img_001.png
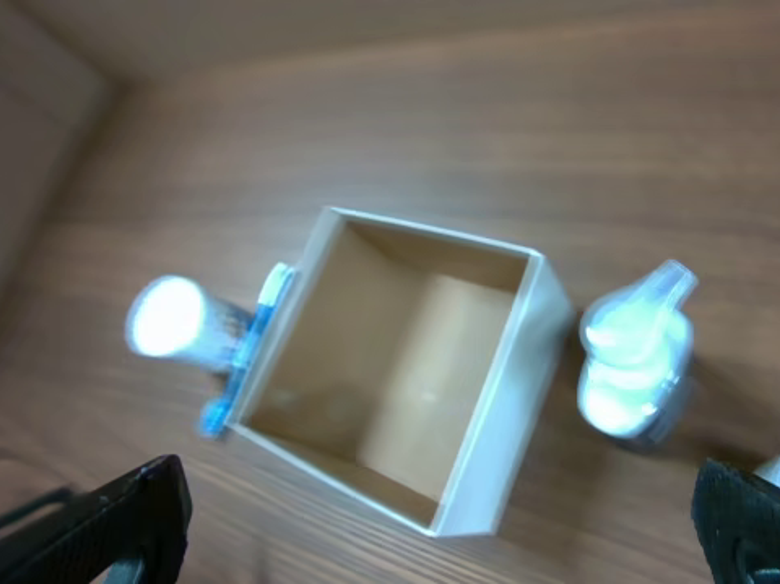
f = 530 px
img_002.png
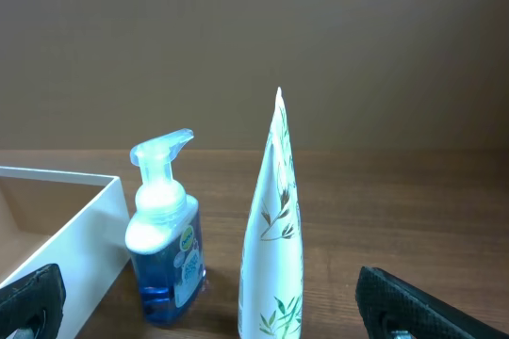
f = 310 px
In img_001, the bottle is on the right.
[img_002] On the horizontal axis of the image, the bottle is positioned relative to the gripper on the left.
